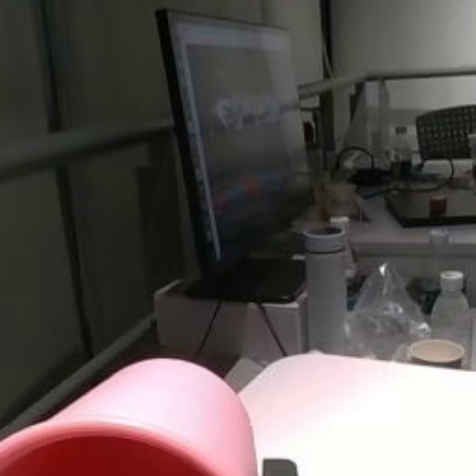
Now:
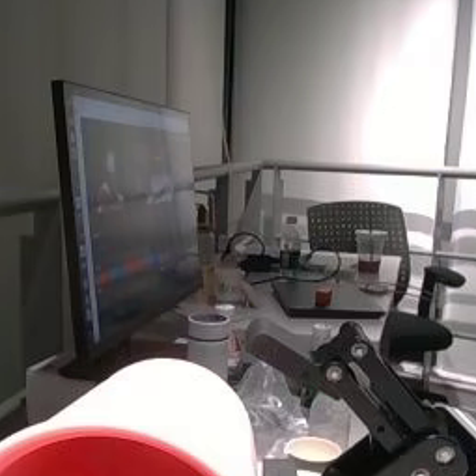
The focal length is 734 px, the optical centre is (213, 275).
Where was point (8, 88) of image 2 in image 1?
[110, 25]
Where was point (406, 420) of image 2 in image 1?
moved
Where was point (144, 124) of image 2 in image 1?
[247, 45]
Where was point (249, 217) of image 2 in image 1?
[355, 131]
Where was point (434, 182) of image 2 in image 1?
out of view
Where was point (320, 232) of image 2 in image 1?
[430, 140]
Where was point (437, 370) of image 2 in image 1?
out of view
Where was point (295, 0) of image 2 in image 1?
out of view
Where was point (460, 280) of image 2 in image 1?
out of view
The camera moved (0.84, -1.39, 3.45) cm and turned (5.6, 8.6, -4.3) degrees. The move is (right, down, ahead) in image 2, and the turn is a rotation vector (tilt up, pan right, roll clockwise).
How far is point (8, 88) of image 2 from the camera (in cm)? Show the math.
Match in image 1: (110, 25)
Lens distortion: small
Without the rotation = (110, 25) rotated by (-5.6, -8.6, 4.3) degrees = (16, 85)
Disparity in x = 16 - 8 = 8 px, too small to triangulate
Depth by eye ≈ 140.8 cm
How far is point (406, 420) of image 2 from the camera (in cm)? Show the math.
Match in image 1: it moved, so can't triangulate
Depth by eye ≈ 23.8 cm
